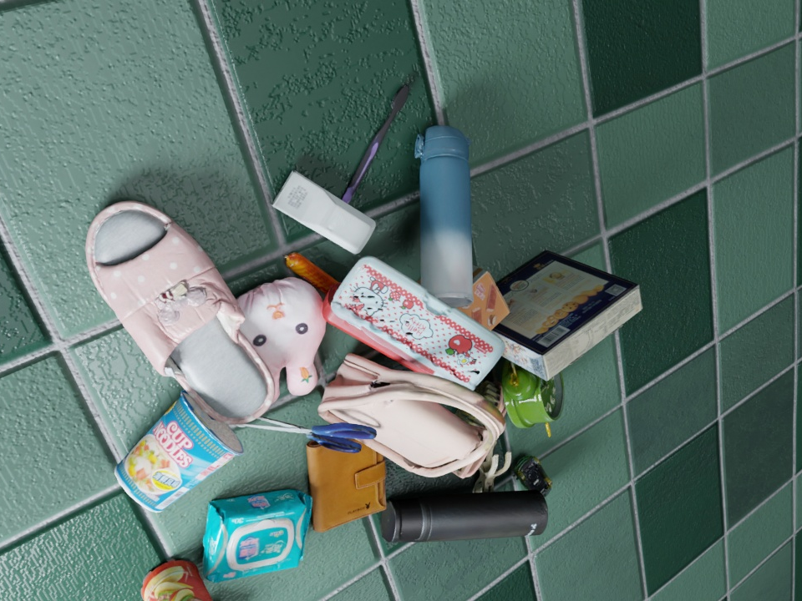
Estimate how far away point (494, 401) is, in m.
1.081
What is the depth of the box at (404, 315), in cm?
90.1
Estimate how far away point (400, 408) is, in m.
0.876
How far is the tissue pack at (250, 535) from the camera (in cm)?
95.5
